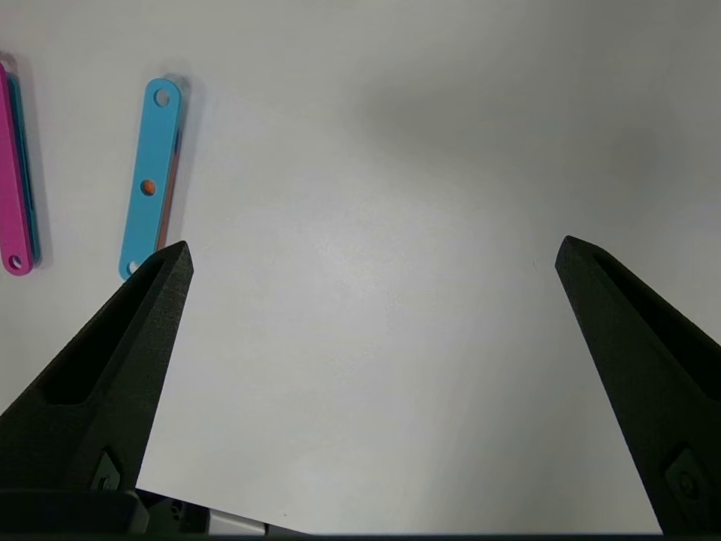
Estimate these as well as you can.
farther one between the surface at (24, 292) and the surface at (313, 66) = surface at (24, 292)
the surface at (565, 440) depth (centimetres) = 29.1
dist the surface at (422, 188) to the surface at (264, 230) (centimetres) = 9.3
sensor-to-surface at (264, 230) distance (centimetres) = 28.2
